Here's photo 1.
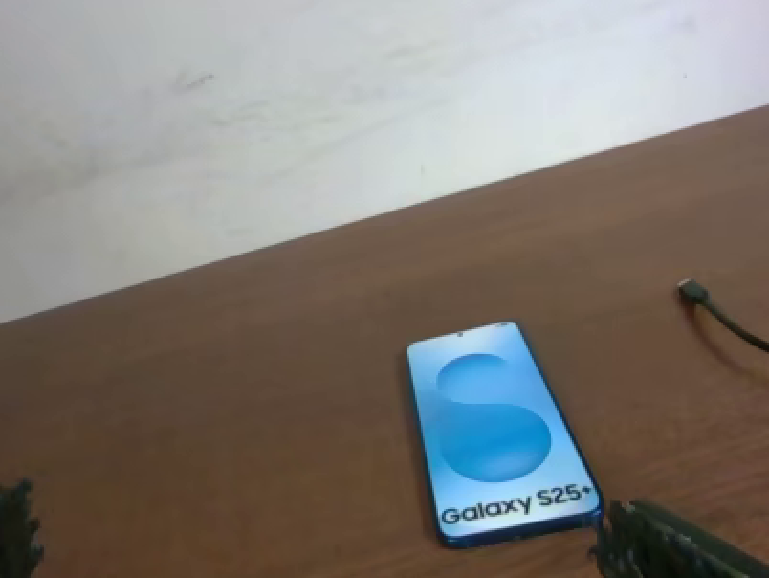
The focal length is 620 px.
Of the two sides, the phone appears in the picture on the right.
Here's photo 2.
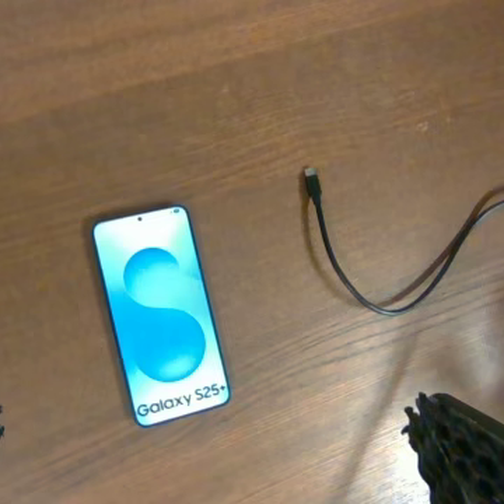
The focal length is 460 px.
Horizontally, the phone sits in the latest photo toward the left.
